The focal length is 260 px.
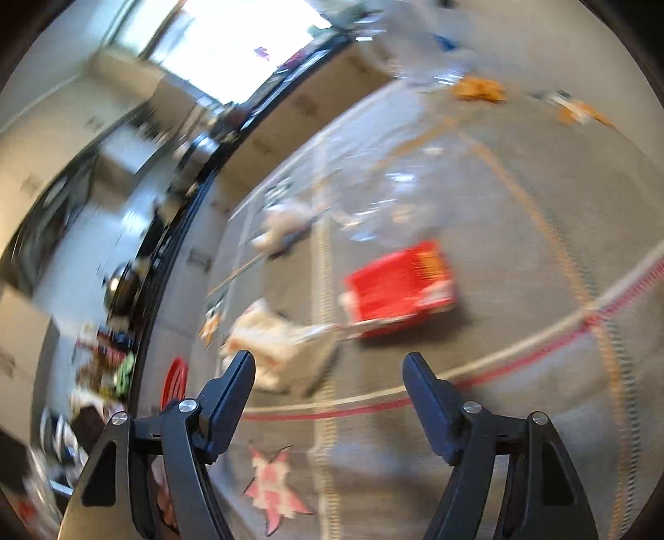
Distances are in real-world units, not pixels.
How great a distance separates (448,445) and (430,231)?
0.561 ft

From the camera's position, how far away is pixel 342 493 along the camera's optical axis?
14.3cm

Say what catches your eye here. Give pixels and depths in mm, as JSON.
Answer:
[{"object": "white wrapper", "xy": [273, 337], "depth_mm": 215}, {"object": "red packet", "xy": [402, 286], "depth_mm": 177}]

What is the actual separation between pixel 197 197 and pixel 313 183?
4.111 feet

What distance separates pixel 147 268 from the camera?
1.393 m

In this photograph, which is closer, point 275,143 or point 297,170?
point 297,170

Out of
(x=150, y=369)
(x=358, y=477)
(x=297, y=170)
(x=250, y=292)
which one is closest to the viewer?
(x=358, y=477)

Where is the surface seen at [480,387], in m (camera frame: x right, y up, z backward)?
(0.090, -0.059, -0.122)

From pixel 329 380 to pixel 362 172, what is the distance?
249 millimetres

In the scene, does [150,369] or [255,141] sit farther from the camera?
[255,141]

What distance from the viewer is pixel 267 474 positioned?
19.7 centimetres

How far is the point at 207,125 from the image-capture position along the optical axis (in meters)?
1.576

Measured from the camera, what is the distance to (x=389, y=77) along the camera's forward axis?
1.015m

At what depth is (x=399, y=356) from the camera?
0.561ft

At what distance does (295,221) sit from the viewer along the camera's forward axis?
0.318 metres

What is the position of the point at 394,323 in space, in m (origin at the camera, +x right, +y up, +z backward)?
(0.045, -0.024, -0.166)

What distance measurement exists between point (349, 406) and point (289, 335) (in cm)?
7.6

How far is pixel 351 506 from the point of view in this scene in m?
0.134
